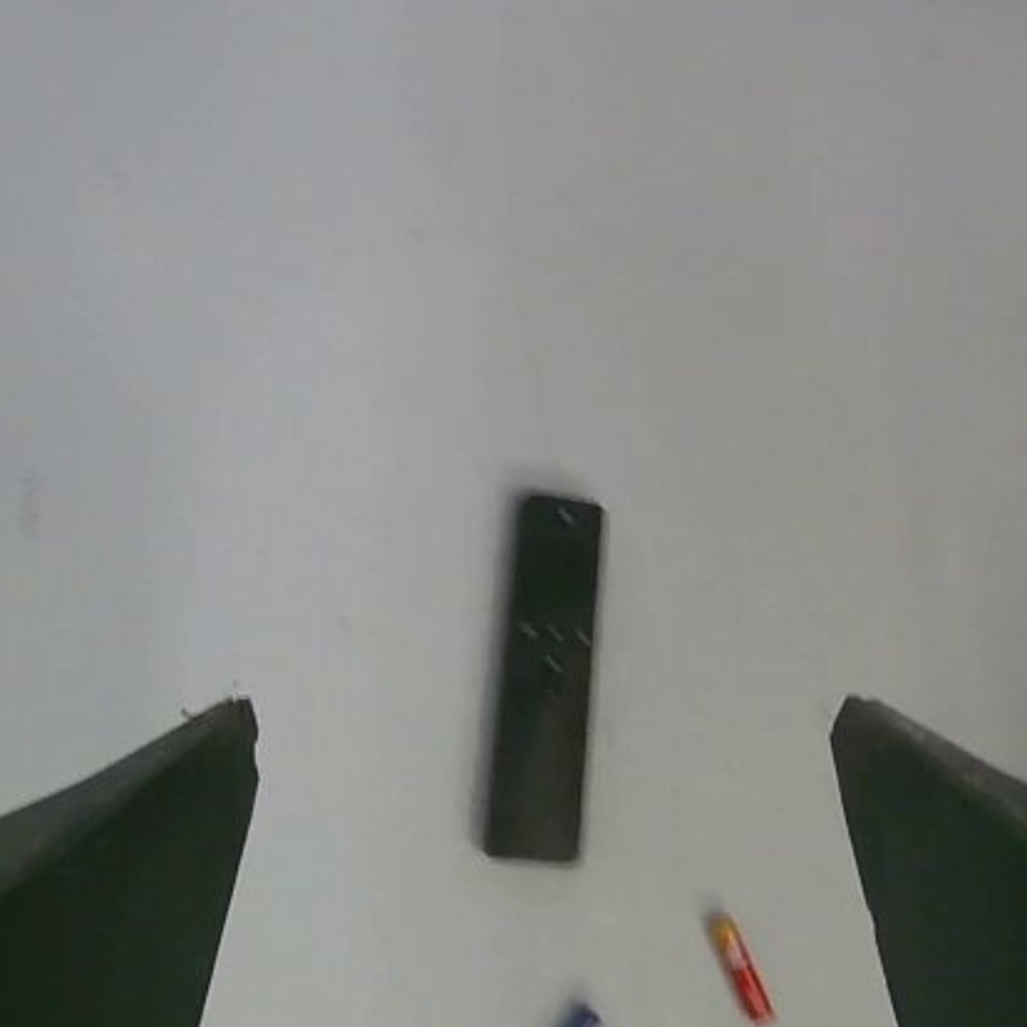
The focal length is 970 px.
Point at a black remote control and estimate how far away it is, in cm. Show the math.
Pixel: (546, 661)
Endpoints: (530, 860), (560, 499)
Apparent span = √((560 - 530)² + (860 - 499)²) = 362 px
Actual span ≈ 14.3 cm
Distance = focal length · actual span / apparent span = 970 · 14.3 / 362 = 38.3 cm
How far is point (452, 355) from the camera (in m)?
0.402
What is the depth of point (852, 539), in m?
0.449
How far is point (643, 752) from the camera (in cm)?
39.3
